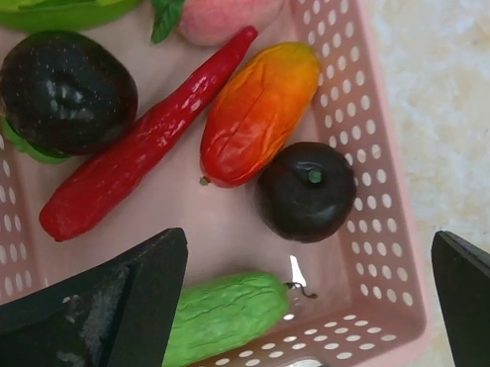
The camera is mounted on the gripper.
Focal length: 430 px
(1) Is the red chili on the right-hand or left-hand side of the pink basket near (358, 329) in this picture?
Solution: left
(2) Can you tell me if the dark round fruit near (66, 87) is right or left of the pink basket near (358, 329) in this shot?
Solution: left
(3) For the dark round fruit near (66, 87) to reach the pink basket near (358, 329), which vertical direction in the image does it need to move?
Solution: down
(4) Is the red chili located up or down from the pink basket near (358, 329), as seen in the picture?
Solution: up
